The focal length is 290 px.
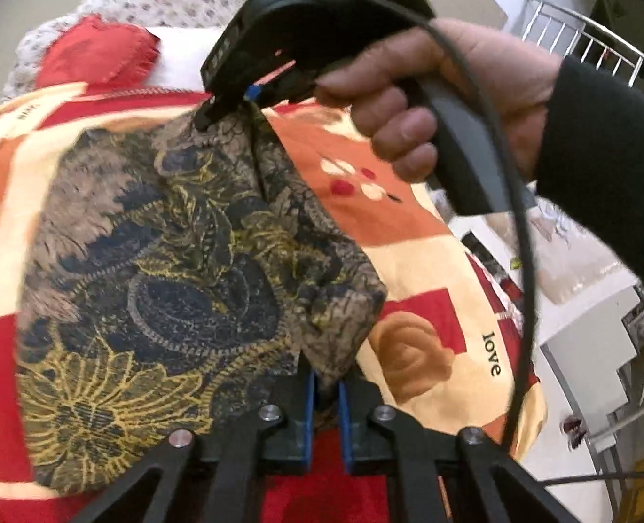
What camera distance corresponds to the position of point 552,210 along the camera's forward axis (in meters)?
0.46

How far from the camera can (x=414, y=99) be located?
4.46 inches

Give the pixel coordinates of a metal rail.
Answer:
(607, 42)

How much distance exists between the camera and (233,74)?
0.14 m

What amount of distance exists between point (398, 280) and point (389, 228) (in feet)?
0.26

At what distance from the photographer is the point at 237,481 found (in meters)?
0.05

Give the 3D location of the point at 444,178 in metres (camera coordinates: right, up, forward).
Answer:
(0.058, 0.040, 0.125)

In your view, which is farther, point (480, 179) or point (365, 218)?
point (365, 218)

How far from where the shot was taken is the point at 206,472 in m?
0.06

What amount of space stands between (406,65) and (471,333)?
1.011 ft

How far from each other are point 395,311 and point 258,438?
258 millimetres

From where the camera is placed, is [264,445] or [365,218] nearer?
[264,445]

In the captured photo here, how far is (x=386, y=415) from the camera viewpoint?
7.4cm

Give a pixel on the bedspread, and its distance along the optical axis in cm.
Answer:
[428, 262], 36.7 cm

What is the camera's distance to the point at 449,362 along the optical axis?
0.28m

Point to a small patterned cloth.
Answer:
(169, 253)

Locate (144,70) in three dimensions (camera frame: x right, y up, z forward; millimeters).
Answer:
(-433, 483, 494)

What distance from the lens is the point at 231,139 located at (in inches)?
7.13

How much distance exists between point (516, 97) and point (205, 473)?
0.584ft

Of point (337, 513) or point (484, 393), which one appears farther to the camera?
point (484, 393)
